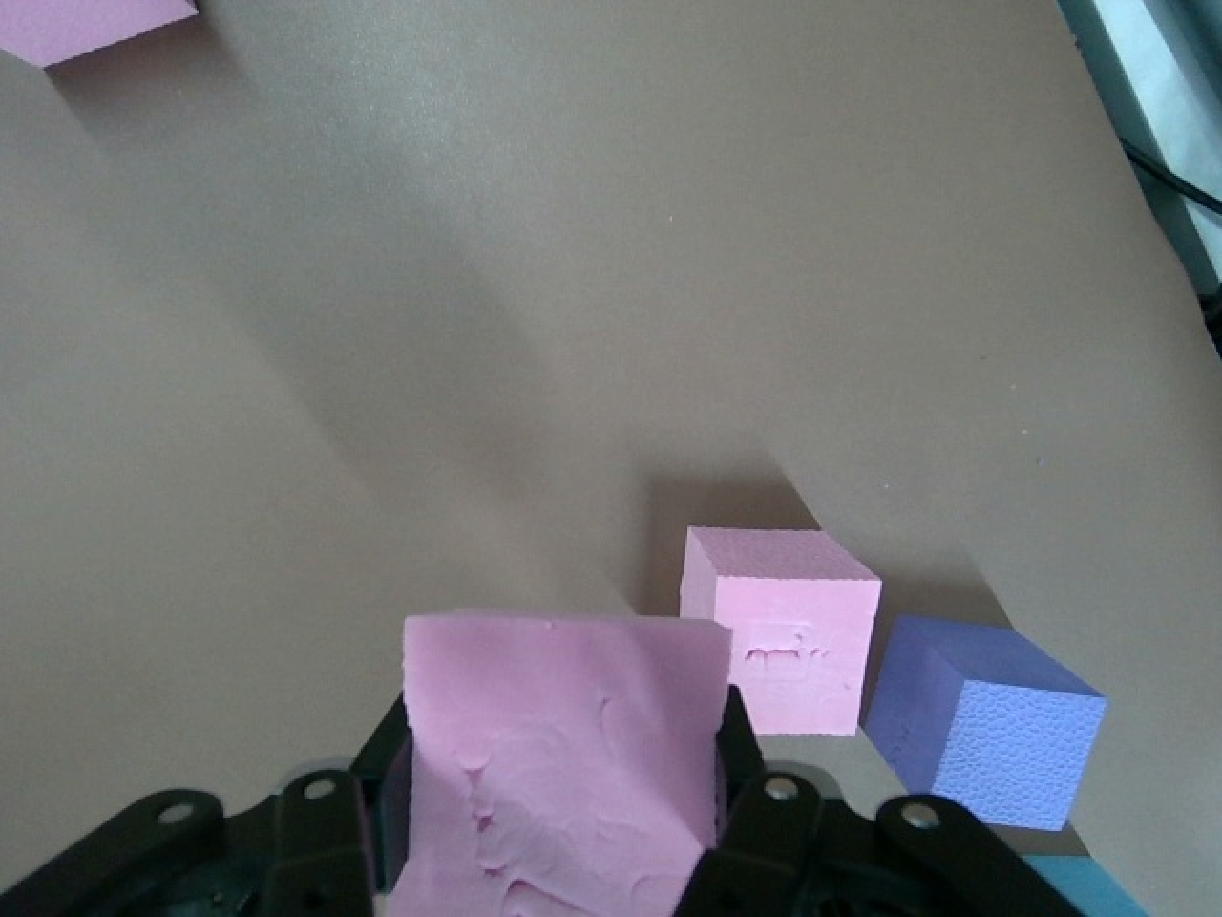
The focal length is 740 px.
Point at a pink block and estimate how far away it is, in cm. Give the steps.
Pixel: (795, 597)
Endpoints: (774, 733), (782, 532)
Size in pixels = √((782 - 774)² + (733 - 532)²) = 201 px
True size ≈ 7.8 cm
Distance = focal length · true size / size in pixels = 740 · 7.8 / 201 = 28.7 cm
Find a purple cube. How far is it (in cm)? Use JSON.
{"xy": [982, 721], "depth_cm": 27.9}
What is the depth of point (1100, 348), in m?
0.313
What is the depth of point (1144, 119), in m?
0.307
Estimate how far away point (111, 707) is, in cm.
31.4
